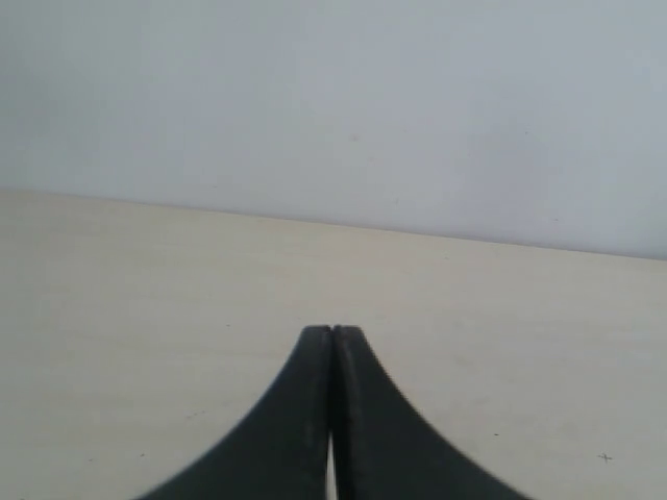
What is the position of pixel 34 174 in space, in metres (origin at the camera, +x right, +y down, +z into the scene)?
(-0.365, -0.065, 0.637)

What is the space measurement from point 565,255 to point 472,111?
265 mm

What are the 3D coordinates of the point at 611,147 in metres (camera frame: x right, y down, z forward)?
(0.388, -0.111, 0.720)

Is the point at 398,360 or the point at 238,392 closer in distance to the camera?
the point at 238,392

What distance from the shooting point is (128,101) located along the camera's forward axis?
1.995 feet

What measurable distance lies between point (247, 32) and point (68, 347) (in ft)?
1.245

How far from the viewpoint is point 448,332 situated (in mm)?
524

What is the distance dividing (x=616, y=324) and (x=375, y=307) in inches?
11.46

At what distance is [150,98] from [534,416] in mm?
524

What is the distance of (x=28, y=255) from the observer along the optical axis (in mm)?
517

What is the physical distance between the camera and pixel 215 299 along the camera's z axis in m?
0.504

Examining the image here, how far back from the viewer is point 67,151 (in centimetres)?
62.8

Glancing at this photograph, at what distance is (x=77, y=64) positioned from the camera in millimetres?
582

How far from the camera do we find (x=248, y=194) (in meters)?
0.685

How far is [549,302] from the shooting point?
2.033ft

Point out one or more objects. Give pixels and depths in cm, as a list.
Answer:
- table (125, 313): 46.3 cm

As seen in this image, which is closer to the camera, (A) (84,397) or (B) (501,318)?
(A) (84,397)
